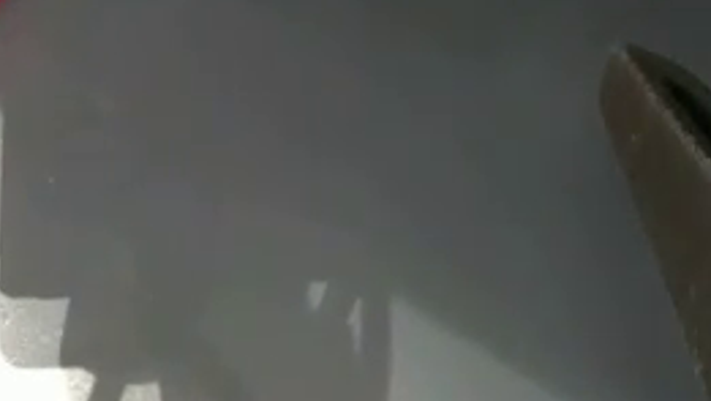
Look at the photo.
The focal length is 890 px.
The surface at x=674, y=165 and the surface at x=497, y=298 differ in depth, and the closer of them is the surface at x=674, y=165.
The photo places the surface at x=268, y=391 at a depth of 18.4 centimeters.
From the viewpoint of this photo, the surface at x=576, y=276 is 20.1 centimeters away.
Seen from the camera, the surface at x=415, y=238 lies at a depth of 19.0 centimeters.
